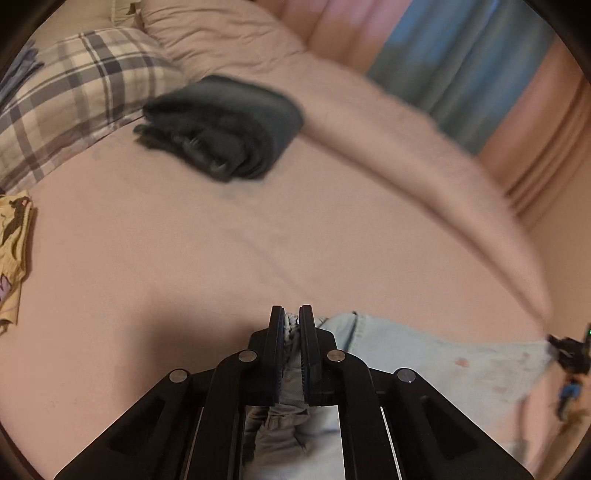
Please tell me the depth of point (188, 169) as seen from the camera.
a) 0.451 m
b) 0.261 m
b
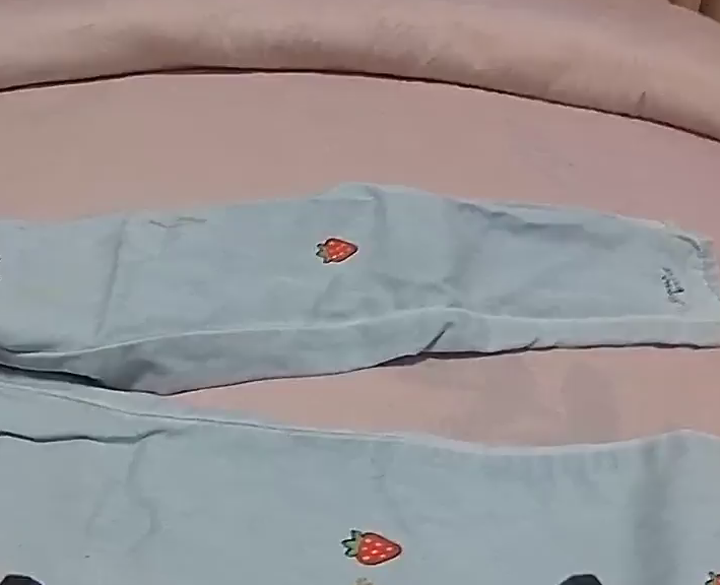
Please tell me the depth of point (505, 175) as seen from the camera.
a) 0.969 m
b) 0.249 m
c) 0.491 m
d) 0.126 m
c
